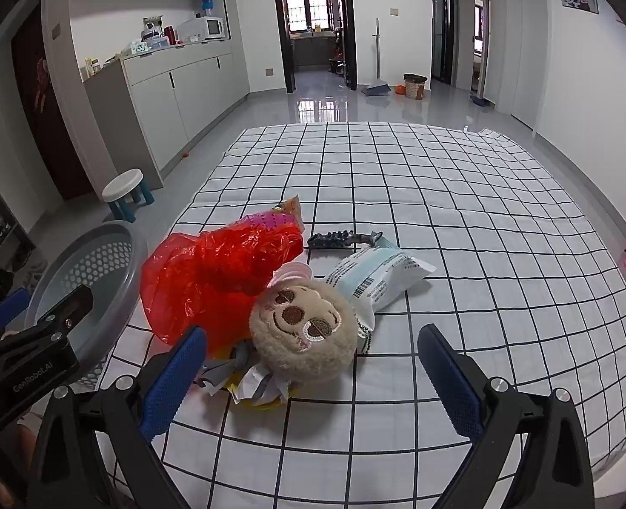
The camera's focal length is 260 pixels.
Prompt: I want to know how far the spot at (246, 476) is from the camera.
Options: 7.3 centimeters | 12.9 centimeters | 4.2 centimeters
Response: 12.9 centimeters

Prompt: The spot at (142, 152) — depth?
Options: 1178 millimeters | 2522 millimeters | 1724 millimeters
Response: 1178 millimeters

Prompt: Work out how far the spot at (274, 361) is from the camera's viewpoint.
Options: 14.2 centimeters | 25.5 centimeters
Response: 14.2 centimeters

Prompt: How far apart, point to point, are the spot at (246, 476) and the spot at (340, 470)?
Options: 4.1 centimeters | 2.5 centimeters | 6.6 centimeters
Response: 6.6 centimeters

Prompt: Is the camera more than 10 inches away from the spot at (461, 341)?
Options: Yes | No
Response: No

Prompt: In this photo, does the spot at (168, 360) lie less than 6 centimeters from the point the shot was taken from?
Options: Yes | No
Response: No

